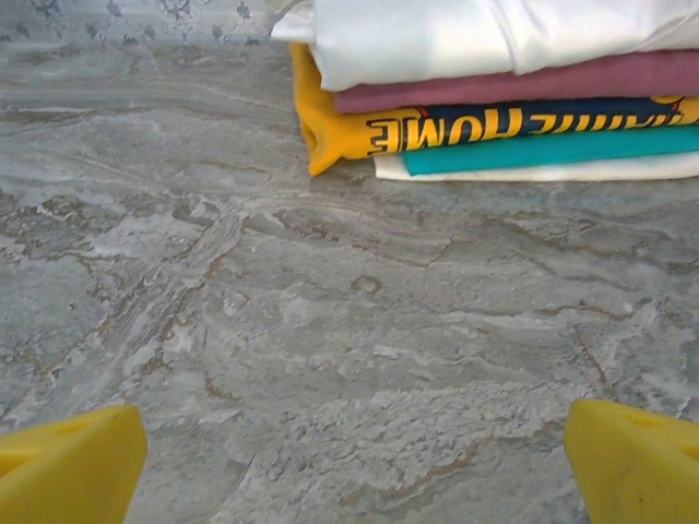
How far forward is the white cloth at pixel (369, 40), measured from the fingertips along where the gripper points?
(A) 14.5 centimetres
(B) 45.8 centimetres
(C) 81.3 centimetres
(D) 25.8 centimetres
(A)
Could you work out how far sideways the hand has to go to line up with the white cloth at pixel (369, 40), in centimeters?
0.8 centimetres to the right
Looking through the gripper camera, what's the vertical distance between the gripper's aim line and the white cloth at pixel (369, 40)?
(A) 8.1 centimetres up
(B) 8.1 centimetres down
(A)
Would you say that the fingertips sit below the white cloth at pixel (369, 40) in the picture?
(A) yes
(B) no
(A)
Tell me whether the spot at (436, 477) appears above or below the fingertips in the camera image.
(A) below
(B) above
(A)
